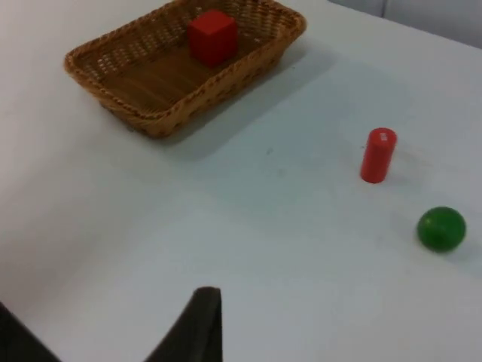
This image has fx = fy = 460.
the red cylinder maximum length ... 6.4 cm
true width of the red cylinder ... 2.9 cm
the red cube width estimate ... 7.4 cm
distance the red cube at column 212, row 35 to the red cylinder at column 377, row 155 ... 28.2 cm
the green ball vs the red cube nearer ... the green ball
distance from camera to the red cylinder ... 48.5 cm
